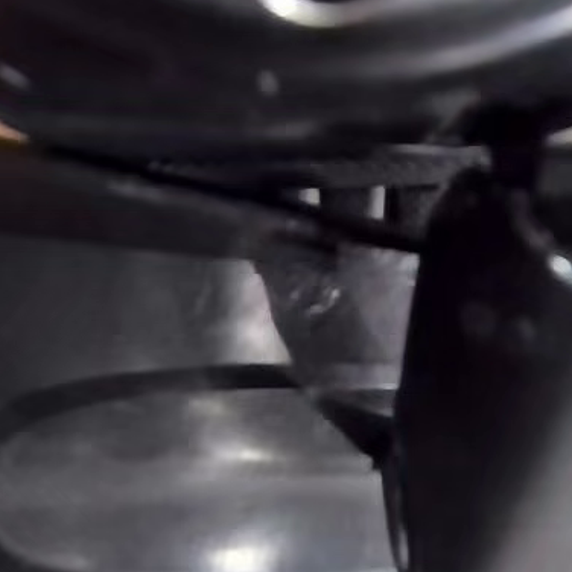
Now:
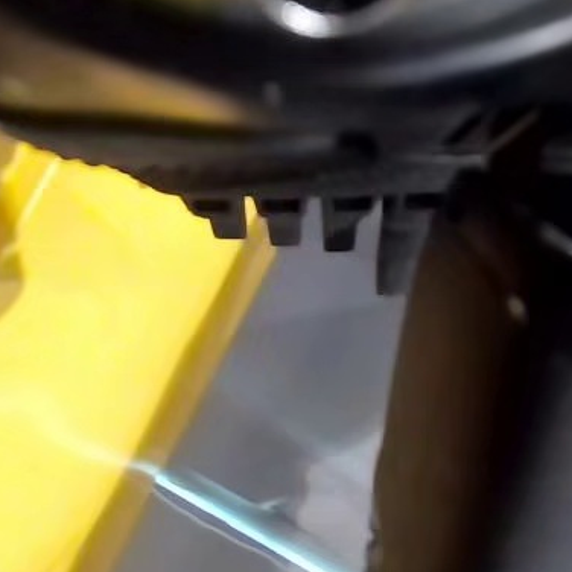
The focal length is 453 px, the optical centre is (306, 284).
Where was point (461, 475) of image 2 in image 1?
on the gripper
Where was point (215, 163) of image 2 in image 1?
on the gripper
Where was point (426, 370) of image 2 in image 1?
on the gripper
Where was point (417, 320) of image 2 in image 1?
on the gripper
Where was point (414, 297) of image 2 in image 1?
on the gripper
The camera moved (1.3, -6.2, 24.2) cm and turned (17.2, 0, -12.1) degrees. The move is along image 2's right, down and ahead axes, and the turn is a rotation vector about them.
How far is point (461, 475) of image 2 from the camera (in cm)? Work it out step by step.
Match in image 1: it moves with the camera, so can't triangulate
Estimated depth: about 5.7 cm
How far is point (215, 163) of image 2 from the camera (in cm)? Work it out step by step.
Match in image 1: it moves with the camera, so can't triangulate
Estimated depth: about 6.3 cm
